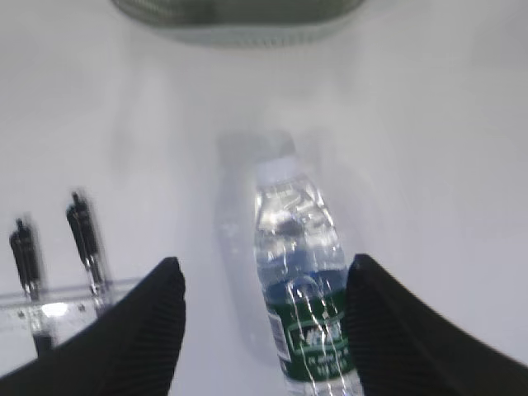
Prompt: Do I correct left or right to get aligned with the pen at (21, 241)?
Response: left

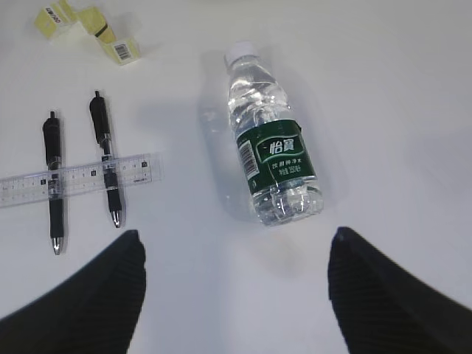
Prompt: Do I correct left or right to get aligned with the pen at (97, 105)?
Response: left

